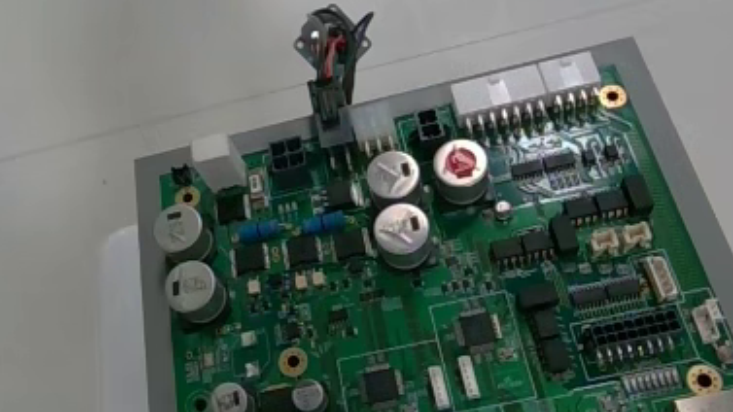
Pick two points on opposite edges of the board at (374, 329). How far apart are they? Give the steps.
Physical span ≈ 17.4 cm
Edges: (173, 367), (703, 268)
Span in pixels = √((703 - 173)² + (367 - 268)²) = 539 px
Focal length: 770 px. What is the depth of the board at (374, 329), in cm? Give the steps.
Depth = focal length × physical span / span in pixels = 770 × 17.4 / 539 = 24.9 cm
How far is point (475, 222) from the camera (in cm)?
26.0
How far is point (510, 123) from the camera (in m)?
0.269
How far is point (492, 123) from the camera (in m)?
0.269
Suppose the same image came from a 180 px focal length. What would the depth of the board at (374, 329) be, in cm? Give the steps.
Depth = focal length × physical span / span in pixels = 180 × 17.4 / 539 = 5.8 cm
